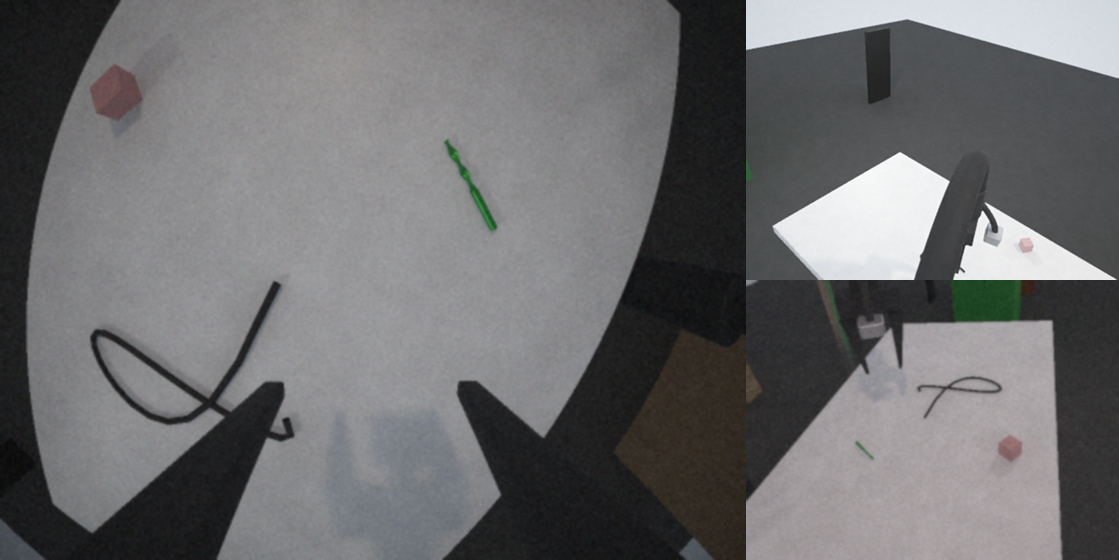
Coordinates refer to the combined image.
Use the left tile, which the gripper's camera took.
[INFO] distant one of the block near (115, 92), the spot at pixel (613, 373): spot at pixel (613, 373)
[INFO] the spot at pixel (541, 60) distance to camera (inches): 8
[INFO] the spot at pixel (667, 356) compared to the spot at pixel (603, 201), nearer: spot at pixel (603, 201)
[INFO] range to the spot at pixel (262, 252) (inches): 9
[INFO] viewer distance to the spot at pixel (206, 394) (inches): 10
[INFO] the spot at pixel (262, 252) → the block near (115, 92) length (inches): 7
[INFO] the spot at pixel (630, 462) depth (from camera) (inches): 44
